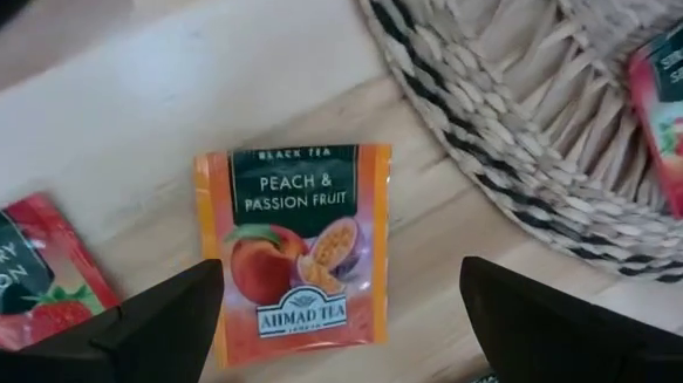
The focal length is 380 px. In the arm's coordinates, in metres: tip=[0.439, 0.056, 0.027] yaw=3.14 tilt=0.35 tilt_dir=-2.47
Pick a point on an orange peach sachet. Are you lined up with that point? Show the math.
Orange peach sachet: at (293, 200)
Spot straight below the gripper: (319, 255)
Gap right in the picture ≈ -0.009 m
Gap up in the picture ≈ 0.020 m
Picture right, in the arm's axes = (cos(yaw), sin(yaw)) = (cos(3.14), sin(3.14)) = (-1.000, 0.002)
Picture up, in the arm's axes = (-sin(yaw), cos(yaw)) = (-0.002, -1.000)
Move = gap right × picture right + gap up × picture up = -0.009 × (-1.000, 0.002) + 0.020 × (-0.002, -1.000) = (0.009, -0.020) m
New position = tip + move = (0.439, 0.056) + (0.009, -0.020) = (0.448, 0.036) m
Length of the move = √(0.009² + (-0.020)²) = 0.022 m
Lined up (within 0.02 m)? 0.022 ≥ 0.02, so no
